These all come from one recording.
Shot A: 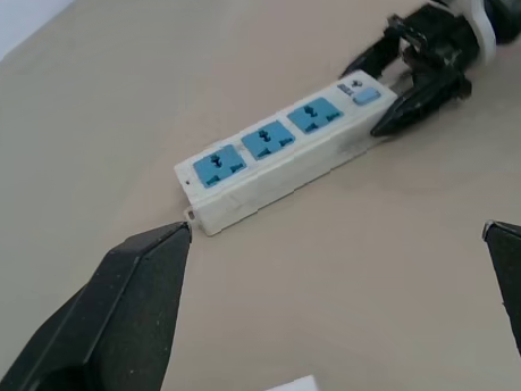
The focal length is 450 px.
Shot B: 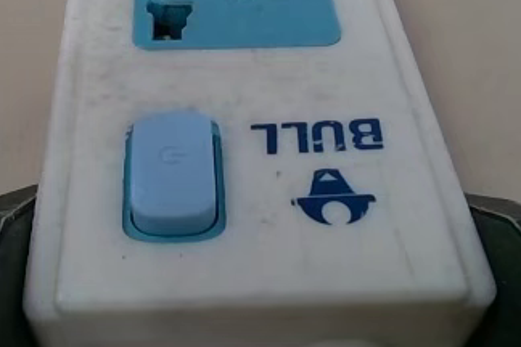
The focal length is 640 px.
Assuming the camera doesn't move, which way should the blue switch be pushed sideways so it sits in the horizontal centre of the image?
right

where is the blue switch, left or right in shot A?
right

